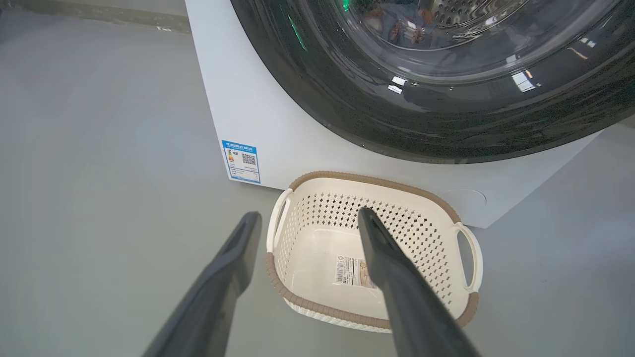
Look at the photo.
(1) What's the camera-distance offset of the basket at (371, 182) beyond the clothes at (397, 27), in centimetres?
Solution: 14.2 centimeters
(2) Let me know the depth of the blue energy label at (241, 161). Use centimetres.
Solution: 48.0 centimeters
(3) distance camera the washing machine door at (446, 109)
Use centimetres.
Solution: 29.2 centimeters
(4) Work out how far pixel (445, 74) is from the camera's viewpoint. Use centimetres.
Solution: 29.2 centimeters
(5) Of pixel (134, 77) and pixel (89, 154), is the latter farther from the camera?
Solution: No
